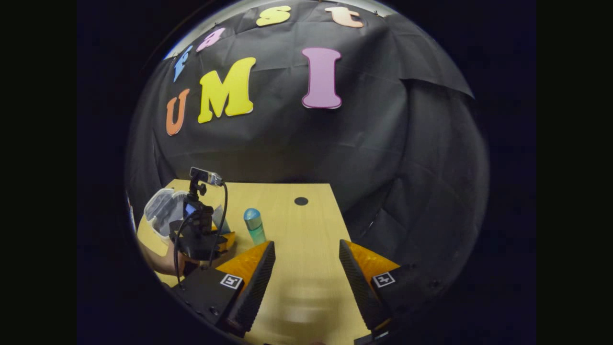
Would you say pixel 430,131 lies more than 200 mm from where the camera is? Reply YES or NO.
YES
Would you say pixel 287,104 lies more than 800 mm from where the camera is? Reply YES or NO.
NO
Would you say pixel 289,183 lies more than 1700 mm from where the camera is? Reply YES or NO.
NO
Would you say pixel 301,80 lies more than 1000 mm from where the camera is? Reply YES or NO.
NO
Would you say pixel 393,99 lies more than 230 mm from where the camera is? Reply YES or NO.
YES
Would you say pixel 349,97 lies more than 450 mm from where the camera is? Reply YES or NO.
YES
